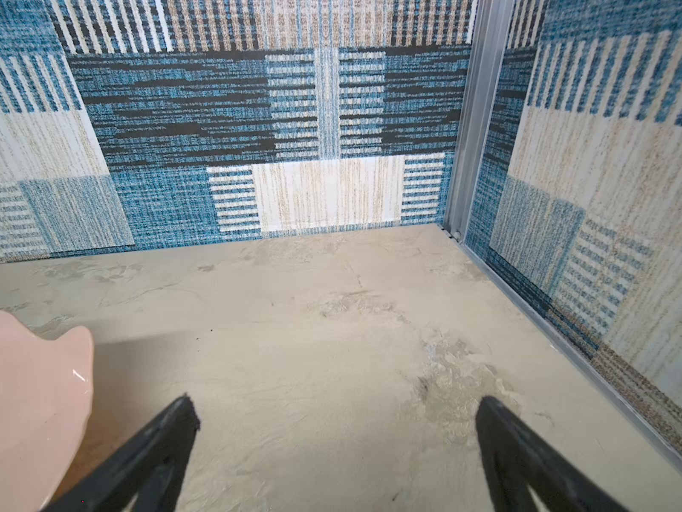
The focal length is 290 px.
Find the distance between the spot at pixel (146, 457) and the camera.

7.1 centimetres.

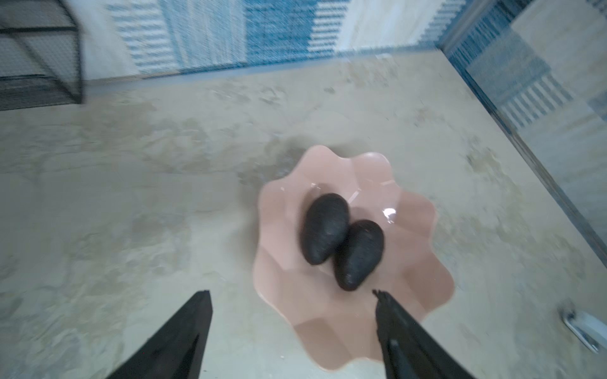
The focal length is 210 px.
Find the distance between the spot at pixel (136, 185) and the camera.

30.5 centimetres.

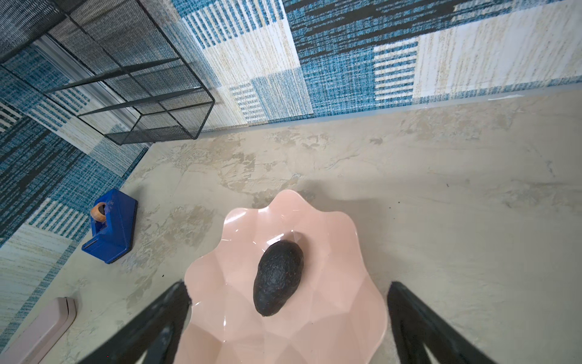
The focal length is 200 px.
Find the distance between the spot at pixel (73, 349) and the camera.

36.9 centimetres.

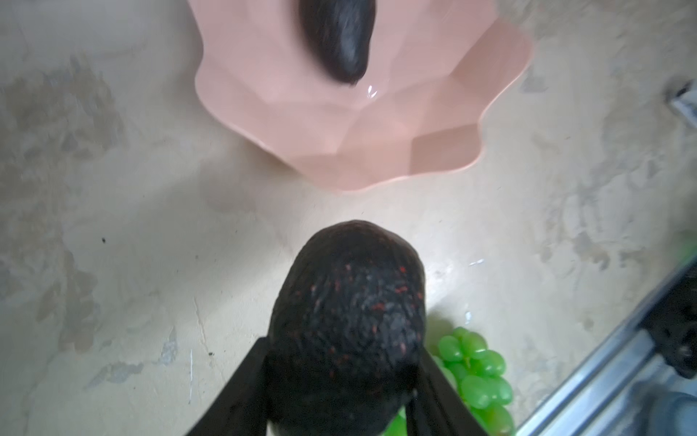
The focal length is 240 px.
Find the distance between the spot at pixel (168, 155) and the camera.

20.9 centimetres.

